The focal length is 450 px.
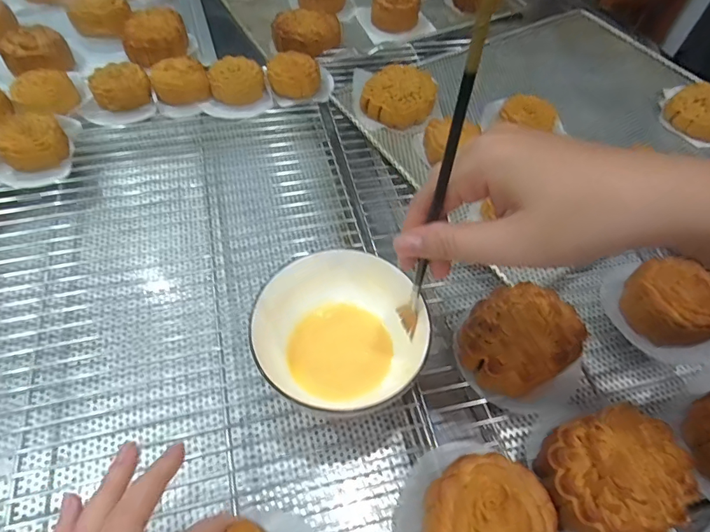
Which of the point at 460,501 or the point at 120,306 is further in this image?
the point at 120,306

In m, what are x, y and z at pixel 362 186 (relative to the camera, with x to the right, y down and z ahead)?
(0.007, -0.079, 0.442)

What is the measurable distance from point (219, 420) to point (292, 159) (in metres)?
0.272

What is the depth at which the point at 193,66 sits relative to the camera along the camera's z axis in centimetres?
50.2

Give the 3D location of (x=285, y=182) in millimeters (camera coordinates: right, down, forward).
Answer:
(-72, -87, 462)

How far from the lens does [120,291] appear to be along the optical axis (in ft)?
1.289

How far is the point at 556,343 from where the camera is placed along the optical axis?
31.2cm

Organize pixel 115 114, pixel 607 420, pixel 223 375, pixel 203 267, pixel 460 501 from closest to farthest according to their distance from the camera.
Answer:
pixel 460 501
pixel 607 420
pixel 223 375
pixel 203 267
pixel 115 114

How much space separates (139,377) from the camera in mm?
350

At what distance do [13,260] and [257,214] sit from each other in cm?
21.8

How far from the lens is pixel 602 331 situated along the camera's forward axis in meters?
0.384

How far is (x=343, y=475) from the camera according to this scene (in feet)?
1.029

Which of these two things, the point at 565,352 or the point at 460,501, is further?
the point at 565,352

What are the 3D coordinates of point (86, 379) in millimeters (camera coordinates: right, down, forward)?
(-209, 88, 347)

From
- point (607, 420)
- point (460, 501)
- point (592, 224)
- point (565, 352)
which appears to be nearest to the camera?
point (592, 224)

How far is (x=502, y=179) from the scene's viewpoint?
0.198 m

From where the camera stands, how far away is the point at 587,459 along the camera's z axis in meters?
0.269

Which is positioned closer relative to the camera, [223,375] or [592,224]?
[592,224]

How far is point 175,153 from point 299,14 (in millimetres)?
277

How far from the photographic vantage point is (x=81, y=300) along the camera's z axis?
0.386 meters

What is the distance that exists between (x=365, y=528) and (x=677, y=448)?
202 millimetres

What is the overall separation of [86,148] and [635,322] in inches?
20.87

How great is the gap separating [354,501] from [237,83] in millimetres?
432
